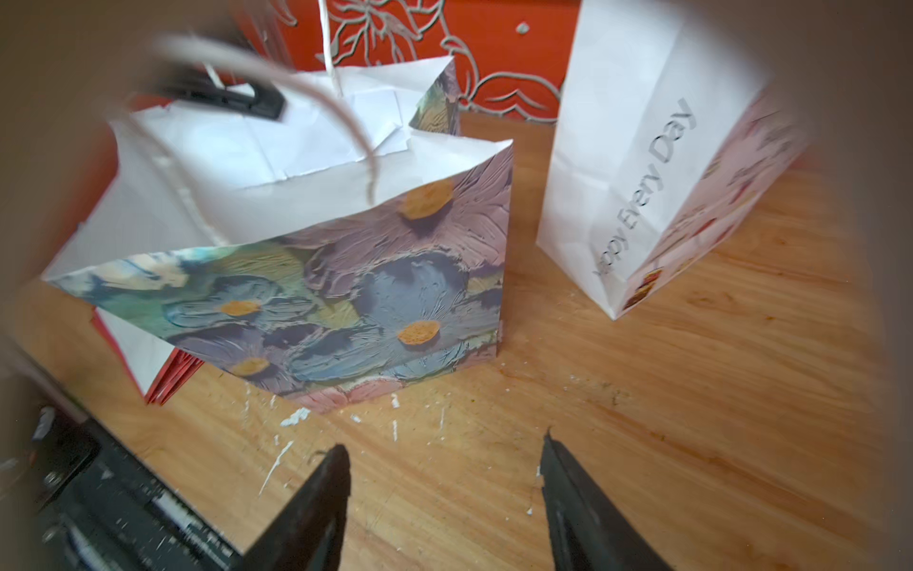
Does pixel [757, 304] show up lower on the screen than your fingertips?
no
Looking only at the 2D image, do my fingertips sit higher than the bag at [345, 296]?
no
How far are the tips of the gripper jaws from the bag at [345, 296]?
127 mm
